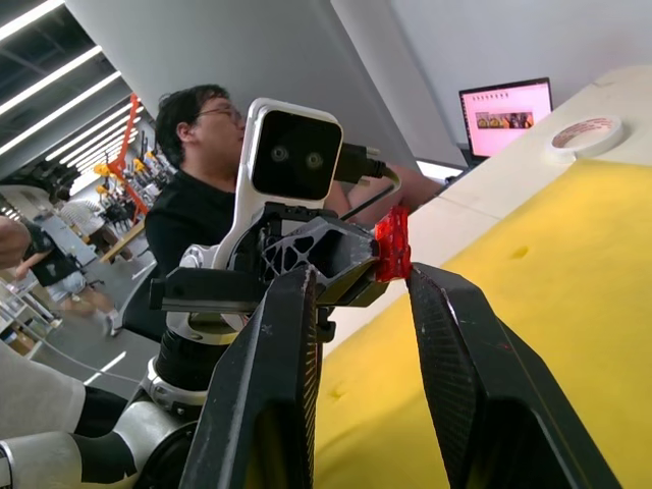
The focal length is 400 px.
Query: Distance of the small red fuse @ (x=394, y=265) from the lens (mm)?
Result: 100 mm
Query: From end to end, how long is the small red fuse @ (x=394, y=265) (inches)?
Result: 0.7 in
